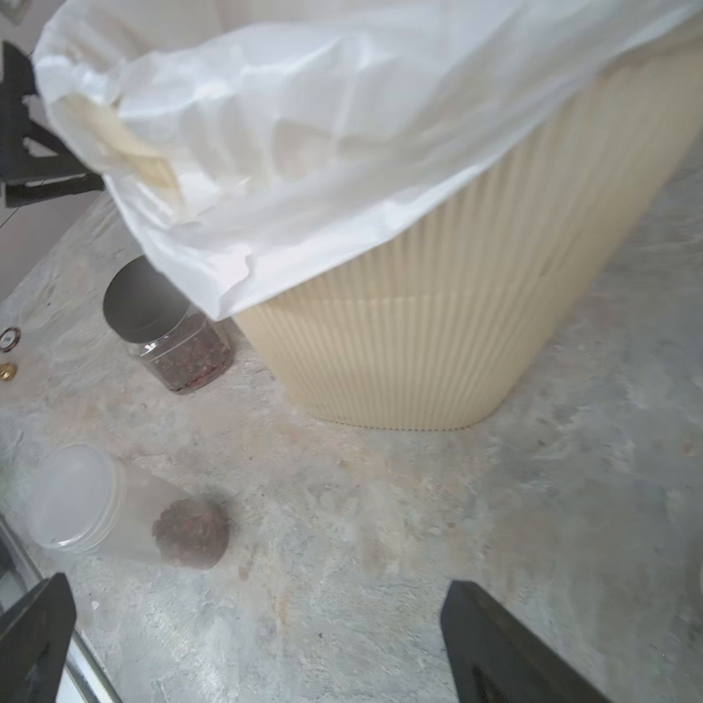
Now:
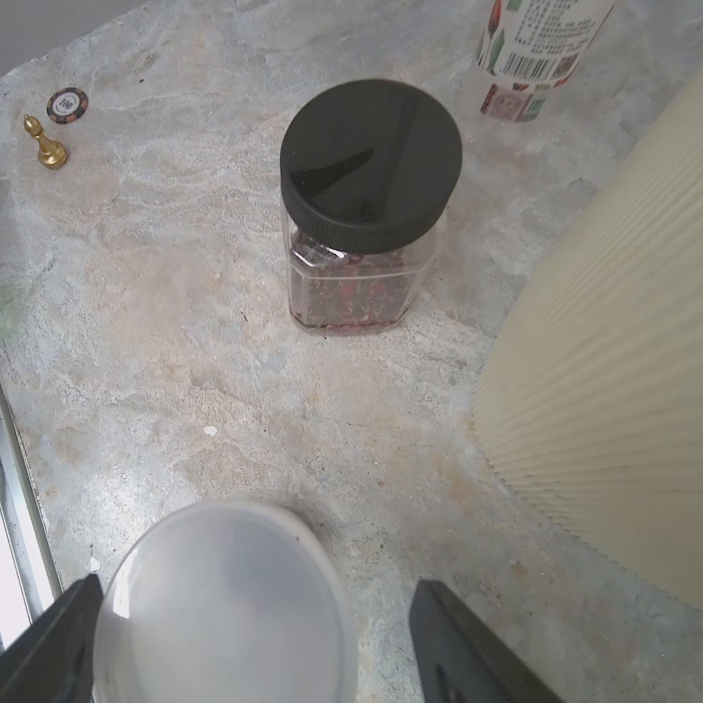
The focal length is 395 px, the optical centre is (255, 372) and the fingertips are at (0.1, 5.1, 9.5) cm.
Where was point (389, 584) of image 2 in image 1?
[274, 515]
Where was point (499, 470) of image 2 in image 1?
[312, 413]
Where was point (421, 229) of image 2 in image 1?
[183, 310]
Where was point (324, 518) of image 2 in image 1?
[224, 497]
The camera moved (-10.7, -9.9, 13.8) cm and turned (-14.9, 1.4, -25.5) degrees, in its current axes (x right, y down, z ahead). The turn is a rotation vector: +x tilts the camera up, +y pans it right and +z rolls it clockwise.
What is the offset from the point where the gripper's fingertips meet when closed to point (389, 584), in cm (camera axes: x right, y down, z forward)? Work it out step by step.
In image 1: (274, 515)
Lens distortion: small
Without the rotation = (274, 515) rotated by (14.9, -1.4, 25.5) degrees = (226, 402)
Parallax in y = 402 - 584 = -182 px
Pixels from centre = 402 - 372 = 30 px
Depth = (focal length · move down - pixels from centre · move ahead) / parallax = (395 · (-9.9) - 30 · 13.8) / (-182) = (-3910.5 - 414) / (-182) = -4324.5 / (-182) = 23.8 cm
Right of the camera ≈ 8.1 cm
Down from the camera ≈ 12.0 cm
From the fingertips = (right, down, depth) - fingertips = (8.1, 12.0, 23.8) - (0.1, 5.1, 9.5) = (8.0, 6.9, 14.3) cm
Would the fingertips close on that exact spot? no
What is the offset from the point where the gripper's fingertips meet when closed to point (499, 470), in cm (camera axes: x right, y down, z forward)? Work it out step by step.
In image 1: (312, 413)
Lens distortion: small
Without the rotation = (312, 413) rotated by (14.9, -1.4, 25.5) degrees = (302, 332)
Parallax in x = 302 - 499 = -197 px
Pixels from centre = 302 - 255 = 47 px
Depth = (focal length · move right - pixels from centre · move ahead) / parallax = (395 · (-10.7) - 47 · 13.8) / (-197) = (-4226.5 - 648.6) / (-197) = -4875.1 / (-197) = 24.7 cm
Right of the camera ≈ 15.3 cm
Down from the camera ≈ 5.7 cm
From the fingertips = (right, down, depth) - fingertips = (15.3, 5.7, 24.7) - (0.1, 5.1, 9.5) = (15.2, 0.6, 15.2) cm
Would the fingertips close on that exact spot? no
